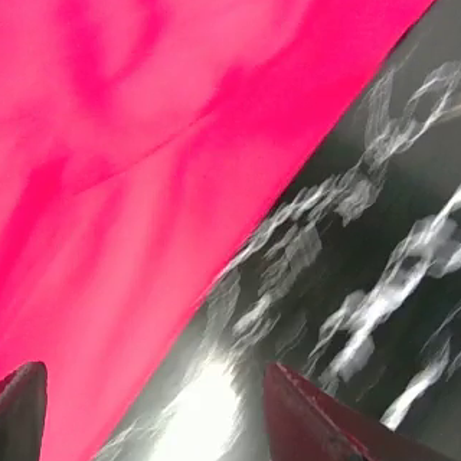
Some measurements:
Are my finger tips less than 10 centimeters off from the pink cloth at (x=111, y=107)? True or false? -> false
